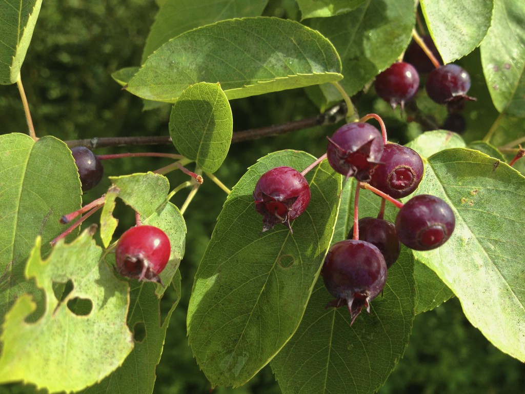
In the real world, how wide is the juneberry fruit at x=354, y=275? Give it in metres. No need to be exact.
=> roughly 0.01 m
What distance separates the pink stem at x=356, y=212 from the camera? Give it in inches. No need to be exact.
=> Depth: 5 in.
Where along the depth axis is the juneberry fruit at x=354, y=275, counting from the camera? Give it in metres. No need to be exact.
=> Around 0.11 m.
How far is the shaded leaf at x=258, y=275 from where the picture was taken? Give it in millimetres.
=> It's about 120 mm away.
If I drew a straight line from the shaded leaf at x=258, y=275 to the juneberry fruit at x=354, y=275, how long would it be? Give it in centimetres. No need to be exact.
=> roughly 2 cm
